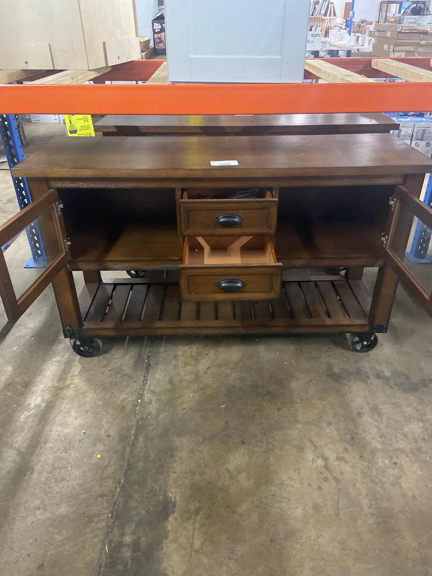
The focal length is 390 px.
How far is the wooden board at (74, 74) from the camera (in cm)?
130.3
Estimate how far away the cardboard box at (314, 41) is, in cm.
507.8
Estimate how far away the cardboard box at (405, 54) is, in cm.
292.1
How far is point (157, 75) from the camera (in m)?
1.343
